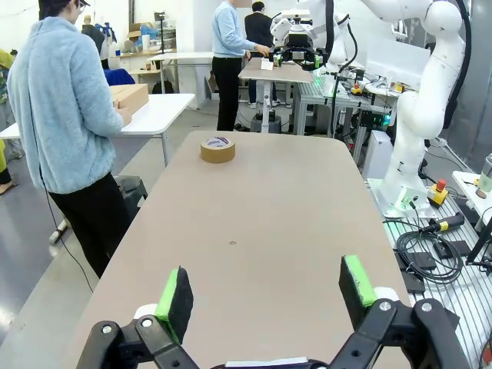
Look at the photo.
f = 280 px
**Work out how far the cardboard box is from the camera's viewpoint. Answer in millimeters.**
about 1215 mm

**How wide should I open the fingers to get around the tape roll? Answer in millimeters.**
about 108 mm

**Checking: how far is the tape roll from my camera right now? Answer in millimeters.**
about 831 mm

**Say the depth of the bare tan table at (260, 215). Answer in millimeters.**
about 642 mm

